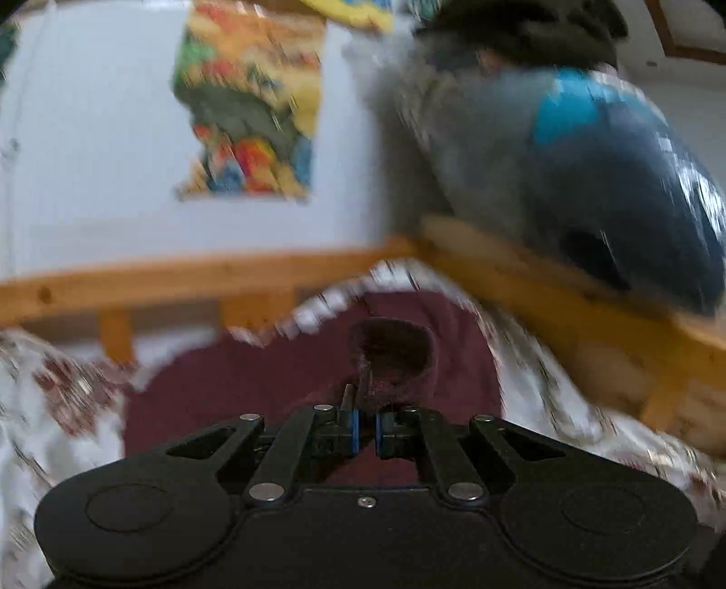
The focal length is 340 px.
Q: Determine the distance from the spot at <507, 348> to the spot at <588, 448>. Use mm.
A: 194
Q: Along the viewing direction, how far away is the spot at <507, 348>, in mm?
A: 462
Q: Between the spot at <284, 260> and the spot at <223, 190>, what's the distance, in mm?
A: 157
